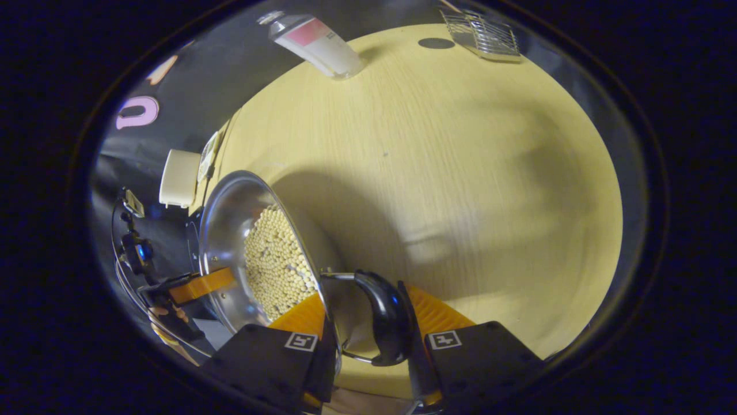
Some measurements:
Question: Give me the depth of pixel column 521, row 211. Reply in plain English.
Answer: The camera sees pixel column 521, row 211 at a depth of 109 millimetres.

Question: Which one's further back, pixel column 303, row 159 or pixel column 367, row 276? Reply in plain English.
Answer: Between pixel column 367, row 276 and pixel column 303, row 159, the one that lies farther from the camera is pixel column 303, row 159.

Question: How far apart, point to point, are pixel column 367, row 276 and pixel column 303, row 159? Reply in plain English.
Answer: As the crow flies, pixel column 367, row 276 to pixel column 303, row 159 is 170 millimetres.

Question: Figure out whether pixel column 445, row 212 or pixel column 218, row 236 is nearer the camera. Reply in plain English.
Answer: The nearer to the camera, of pixel column 218, row 236 and pixel column 445, row 212, is pixel column 445, row 212.

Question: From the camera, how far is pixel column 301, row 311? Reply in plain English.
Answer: Along the camera's viewing axis, pixel column 301, row 311 is 92 millimetres out.

